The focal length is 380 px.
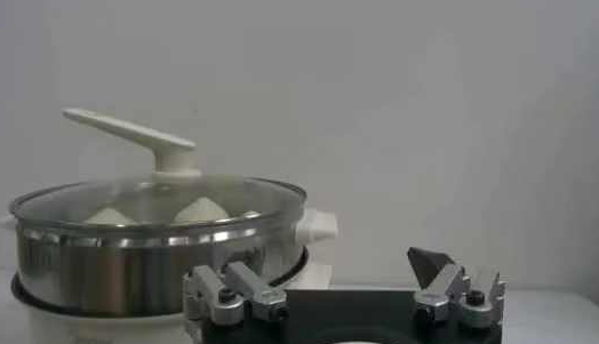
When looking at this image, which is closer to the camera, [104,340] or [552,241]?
[104,340]

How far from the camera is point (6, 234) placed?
2.571 ft

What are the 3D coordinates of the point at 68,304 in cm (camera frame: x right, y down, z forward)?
(-18.3, 10.5, 30.7)

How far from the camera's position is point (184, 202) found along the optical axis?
1.272 feet

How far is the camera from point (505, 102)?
652mm

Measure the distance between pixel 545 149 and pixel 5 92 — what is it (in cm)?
102.0

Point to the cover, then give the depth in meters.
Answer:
(162,201), 0.393 meters

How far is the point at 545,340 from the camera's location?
523 millimetres

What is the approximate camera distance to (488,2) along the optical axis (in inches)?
24.92

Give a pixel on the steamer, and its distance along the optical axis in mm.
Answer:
[146, 263], 298 mm

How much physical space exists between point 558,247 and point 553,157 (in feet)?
0.56

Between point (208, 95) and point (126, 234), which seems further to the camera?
point (208, 95)

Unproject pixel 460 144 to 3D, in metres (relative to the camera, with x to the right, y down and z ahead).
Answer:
(0.295, -0.051, 0.670)

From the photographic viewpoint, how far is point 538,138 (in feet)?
2.15

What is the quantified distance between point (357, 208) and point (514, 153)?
307 mm

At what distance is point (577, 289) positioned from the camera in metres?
0.68

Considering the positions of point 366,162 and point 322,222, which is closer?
point 322,222

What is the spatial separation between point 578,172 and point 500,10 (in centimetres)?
32.7

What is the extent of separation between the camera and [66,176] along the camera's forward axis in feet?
2.47
